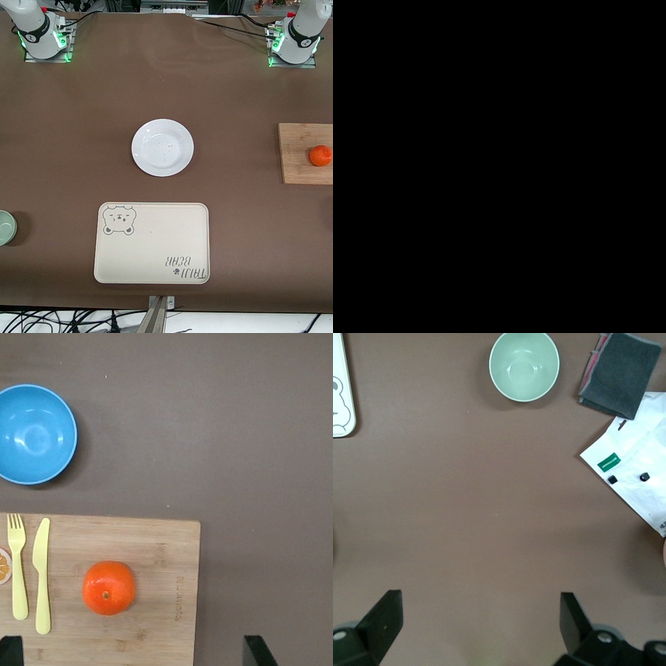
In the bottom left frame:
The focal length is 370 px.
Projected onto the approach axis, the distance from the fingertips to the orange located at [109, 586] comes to 32.8 cm.
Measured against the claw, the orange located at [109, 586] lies left.
